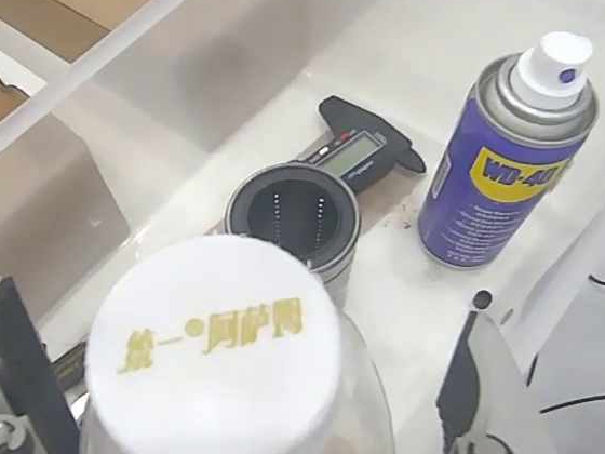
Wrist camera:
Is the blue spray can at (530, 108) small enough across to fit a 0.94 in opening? no
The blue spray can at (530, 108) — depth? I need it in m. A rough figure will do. 0.17 m
